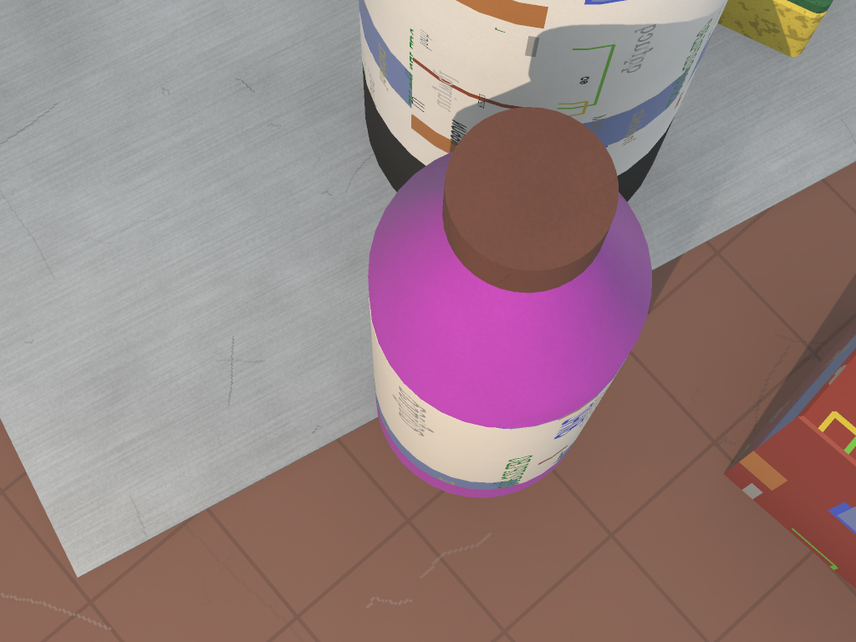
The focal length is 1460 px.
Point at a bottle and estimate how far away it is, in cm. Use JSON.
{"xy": [503, 302], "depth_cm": 26.6}
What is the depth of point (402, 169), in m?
0.399
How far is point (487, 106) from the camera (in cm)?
32.8
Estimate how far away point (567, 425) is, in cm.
32.2
